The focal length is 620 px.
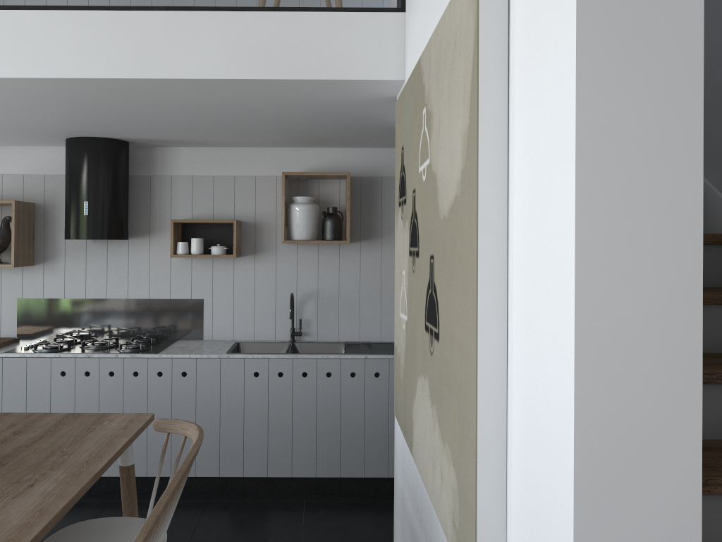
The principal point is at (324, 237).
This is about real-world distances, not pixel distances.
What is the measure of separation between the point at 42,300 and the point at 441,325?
3.81 metres

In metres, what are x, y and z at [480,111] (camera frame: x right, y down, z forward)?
(0.29, -0.23, 1.16)

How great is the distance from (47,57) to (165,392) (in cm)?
219

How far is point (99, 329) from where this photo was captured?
14.8 feet

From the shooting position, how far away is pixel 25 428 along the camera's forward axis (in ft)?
7.85

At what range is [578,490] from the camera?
33.4 inches

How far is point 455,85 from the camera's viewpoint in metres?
1.35

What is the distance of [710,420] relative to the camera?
170 centimetres

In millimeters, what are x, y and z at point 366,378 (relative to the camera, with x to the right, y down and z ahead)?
(264, 892, 3943)

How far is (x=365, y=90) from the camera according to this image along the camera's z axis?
2.81 meters

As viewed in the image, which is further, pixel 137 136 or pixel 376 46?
pixel 137 136

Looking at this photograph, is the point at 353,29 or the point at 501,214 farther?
the point at 353,29

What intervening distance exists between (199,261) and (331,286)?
97 cm

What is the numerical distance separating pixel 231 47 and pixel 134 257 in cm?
233

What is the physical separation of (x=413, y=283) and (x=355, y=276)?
2575 mm

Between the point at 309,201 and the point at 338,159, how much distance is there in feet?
1.41

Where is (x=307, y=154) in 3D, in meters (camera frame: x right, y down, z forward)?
(-0.13, -0.61, 4.53)

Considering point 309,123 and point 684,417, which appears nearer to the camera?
point 684,417

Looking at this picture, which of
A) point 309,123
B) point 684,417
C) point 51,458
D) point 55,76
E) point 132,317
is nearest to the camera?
point 684,417

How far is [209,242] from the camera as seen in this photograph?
4.51m

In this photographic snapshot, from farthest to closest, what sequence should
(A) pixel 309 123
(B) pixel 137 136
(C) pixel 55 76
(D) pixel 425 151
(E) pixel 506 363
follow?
(B) pixel 137 136 → (A) pixel 309 123 → (C) pixel 55 76 → (D) pixel 425 151 → (E) pixel 506 363

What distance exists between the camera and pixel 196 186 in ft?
14.8

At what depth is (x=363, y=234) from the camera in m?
4.52
